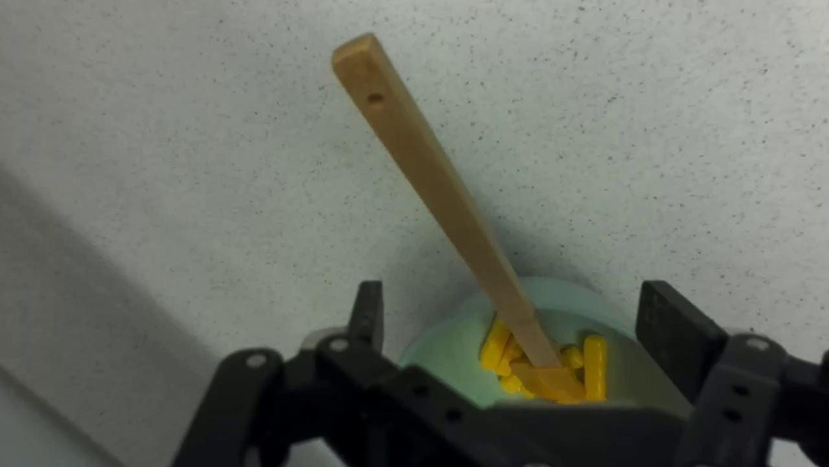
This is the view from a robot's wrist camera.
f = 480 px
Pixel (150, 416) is 5.9cm above the work surface.
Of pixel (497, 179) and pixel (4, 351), pixel (4, 351) is higher.
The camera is 28.2cm above the work surface.
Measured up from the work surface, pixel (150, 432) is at 6.9cm.
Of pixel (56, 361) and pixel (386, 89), pixel (56, 361) is lower.
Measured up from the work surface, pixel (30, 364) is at 8.8cm.
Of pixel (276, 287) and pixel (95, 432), pixel (95, 432) is higher.
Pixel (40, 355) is 7.8cm above the work surface.
